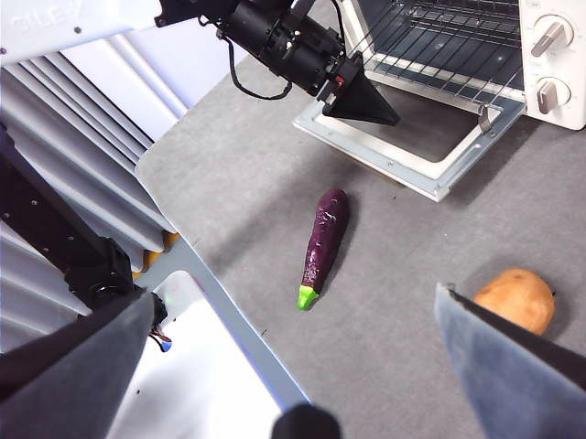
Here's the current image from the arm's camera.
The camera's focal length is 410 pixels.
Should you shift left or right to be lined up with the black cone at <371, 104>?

My answer: right.

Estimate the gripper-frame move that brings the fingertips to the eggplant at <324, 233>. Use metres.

You'd move 0.03m to the right, 0.14m down and 0.38m forward.

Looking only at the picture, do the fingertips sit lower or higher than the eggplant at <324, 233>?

In the picture, the fingertips appear lower than the eggplant at <324, 233>.

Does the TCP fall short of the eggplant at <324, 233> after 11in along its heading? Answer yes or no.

Yes.

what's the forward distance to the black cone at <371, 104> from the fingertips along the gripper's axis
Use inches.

Estimated 14in.

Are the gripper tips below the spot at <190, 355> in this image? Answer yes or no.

No.

